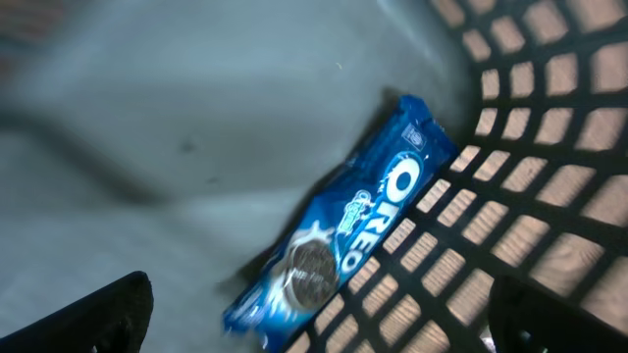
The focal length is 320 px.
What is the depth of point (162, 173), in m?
0.212
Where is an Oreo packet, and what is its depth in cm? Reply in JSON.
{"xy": [354, 210], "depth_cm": 21.1}
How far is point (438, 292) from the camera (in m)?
0.174
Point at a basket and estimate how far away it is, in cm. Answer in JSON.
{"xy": [540, 151], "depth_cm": 18.3}
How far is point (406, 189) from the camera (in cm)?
21.5
